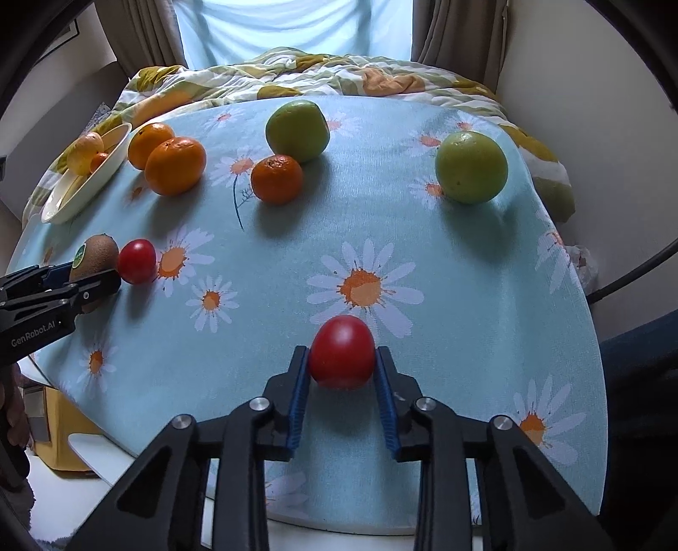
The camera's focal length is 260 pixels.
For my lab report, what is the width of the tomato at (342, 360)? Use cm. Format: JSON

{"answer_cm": 2.8}

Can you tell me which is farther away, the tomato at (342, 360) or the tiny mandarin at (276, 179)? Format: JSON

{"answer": "tiny mandarin"}

